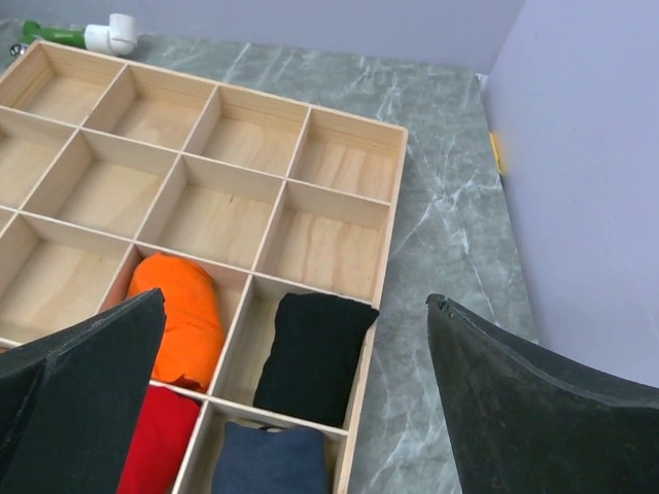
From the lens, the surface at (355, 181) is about 51.2 centimeters away.
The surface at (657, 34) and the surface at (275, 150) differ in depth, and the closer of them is the surface at (657, 34).
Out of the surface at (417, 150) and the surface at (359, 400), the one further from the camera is the surface at (417, 150).
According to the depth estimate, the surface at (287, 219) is 47.1 centimeters from the camera.
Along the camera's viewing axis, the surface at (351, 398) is 35.6 centimeters out.
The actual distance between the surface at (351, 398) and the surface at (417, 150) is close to 32.5 centimeters.
